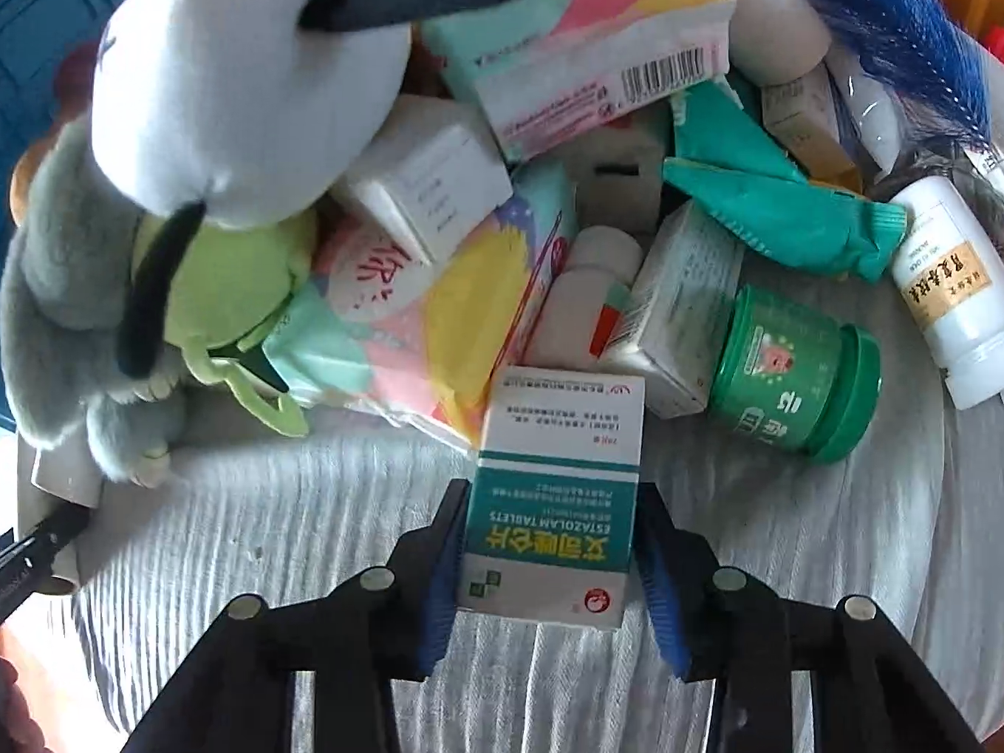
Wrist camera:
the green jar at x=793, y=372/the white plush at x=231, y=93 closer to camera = white plush
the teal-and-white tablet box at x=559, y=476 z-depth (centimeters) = 9.5
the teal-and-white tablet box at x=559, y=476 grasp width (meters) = 0.035
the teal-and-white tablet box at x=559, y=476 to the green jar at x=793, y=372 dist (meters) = 0.059
